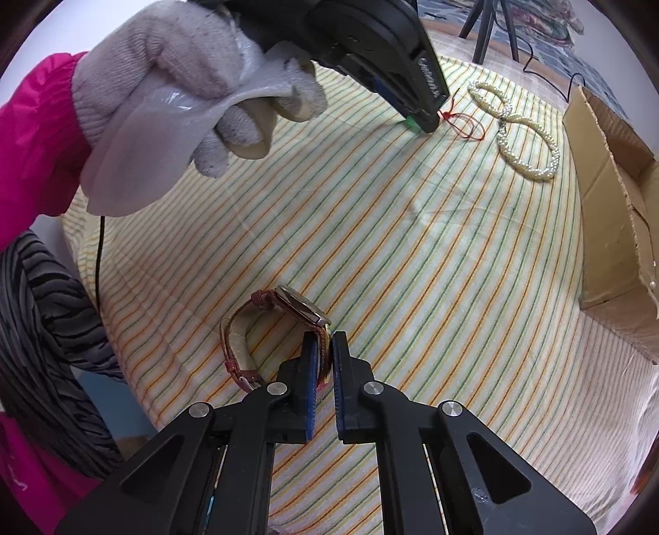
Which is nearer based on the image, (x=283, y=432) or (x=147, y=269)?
(x=283, y=432)

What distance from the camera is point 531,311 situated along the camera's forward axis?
0.371 ft

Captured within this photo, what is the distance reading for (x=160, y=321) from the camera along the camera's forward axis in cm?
14.9

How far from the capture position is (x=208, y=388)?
0.129 metres

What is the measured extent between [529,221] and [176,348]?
0.253m

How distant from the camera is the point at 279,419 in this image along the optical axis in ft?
0.209

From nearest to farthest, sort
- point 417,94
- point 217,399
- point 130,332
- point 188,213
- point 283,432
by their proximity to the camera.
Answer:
point 283,432 → point 417,94 → point 217,399 → point 130,332 → point 188,213

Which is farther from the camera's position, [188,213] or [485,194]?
[188,213]

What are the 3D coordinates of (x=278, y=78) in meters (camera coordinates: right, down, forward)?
(-0.019, -0.081, 0.081)

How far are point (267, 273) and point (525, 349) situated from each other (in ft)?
0.531

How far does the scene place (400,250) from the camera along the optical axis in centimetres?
14.0

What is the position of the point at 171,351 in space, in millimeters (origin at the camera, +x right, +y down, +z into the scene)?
(-101, 52, 140)

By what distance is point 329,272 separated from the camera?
0.143 m

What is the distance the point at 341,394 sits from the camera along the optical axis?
73mm

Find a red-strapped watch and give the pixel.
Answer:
(284,317)

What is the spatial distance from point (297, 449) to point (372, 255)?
0.116 meters

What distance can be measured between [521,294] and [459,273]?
0.146 feet

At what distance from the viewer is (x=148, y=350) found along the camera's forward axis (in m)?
0.142
